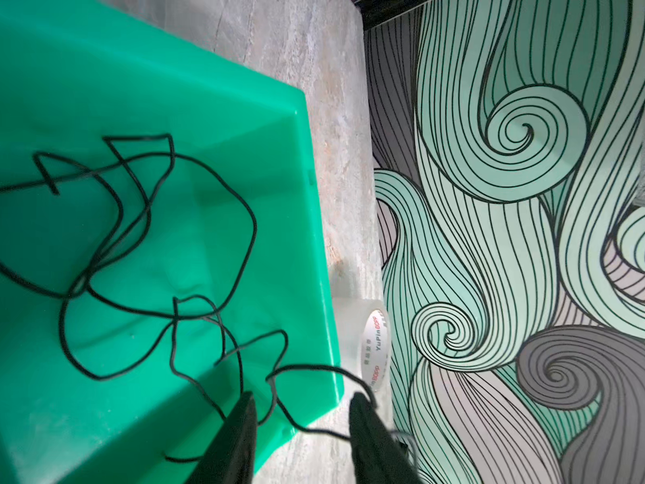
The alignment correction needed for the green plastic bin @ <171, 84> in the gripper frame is 3 cm left and 9 cm up.
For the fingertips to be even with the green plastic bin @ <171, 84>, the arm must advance 2 cm.
